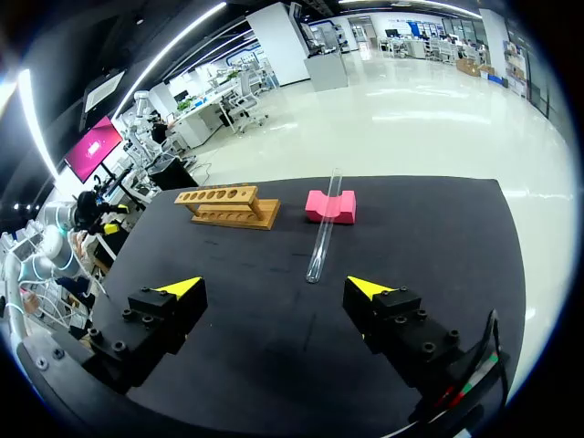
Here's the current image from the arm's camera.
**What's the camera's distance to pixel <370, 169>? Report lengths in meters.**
1.490 meters

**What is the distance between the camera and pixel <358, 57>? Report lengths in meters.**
3.807 meters

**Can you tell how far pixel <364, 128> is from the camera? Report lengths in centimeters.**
189.4 centimeters

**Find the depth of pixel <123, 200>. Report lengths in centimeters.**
173.7 centimeters

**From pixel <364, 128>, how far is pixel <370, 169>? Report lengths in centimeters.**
73.8 centimeters

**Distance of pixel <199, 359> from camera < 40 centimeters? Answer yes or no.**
Yes

